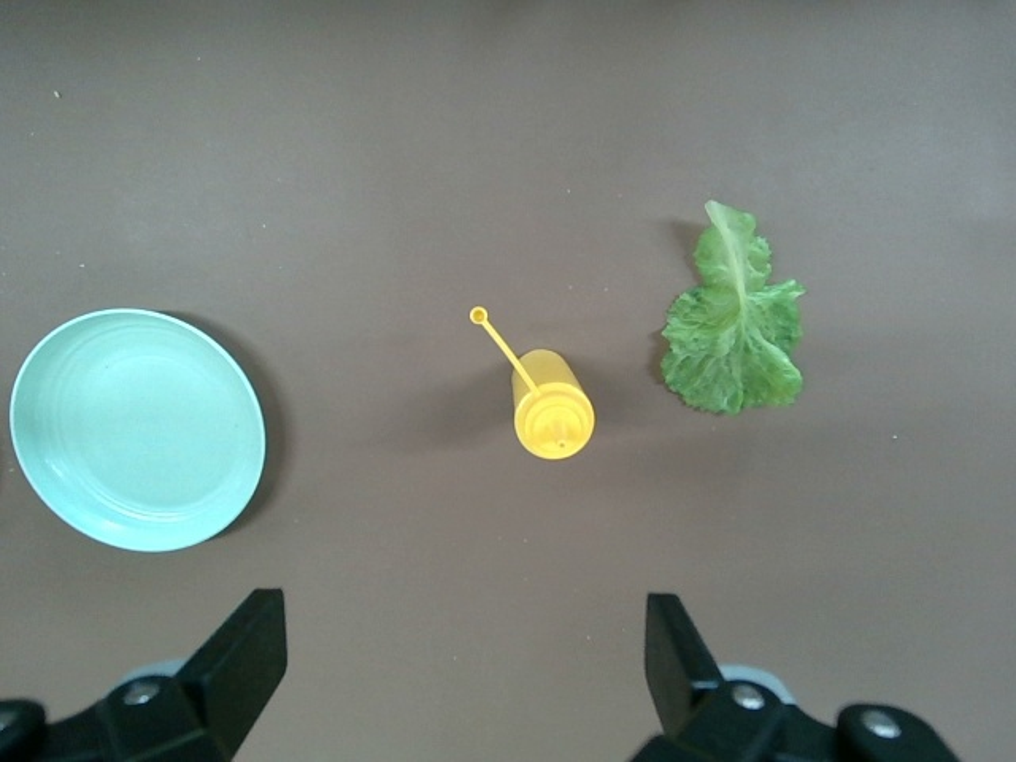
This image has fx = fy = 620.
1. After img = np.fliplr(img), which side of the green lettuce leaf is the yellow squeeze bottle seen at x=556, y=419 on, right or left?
right
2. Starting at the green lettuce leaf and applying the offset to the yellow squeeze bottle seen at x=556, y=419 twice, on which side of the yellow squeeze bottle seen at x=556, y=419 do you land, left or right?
left
